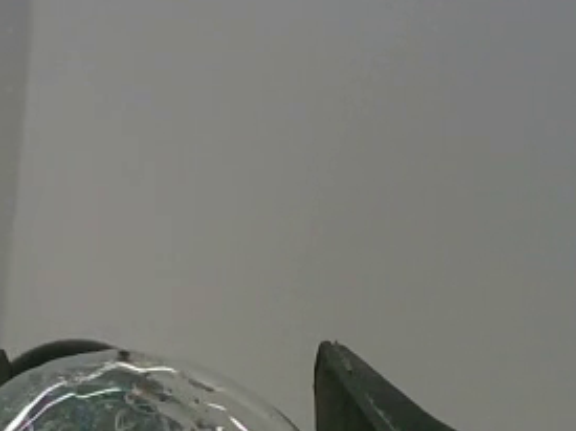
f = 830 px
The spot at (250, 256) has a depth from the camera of 482 mm.
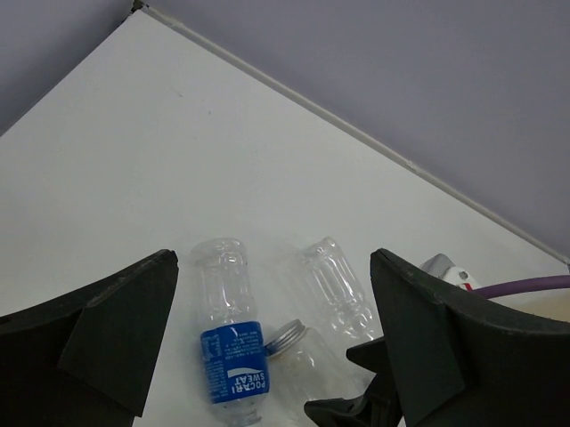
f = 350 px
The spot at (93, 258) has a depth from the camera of 368 mm.
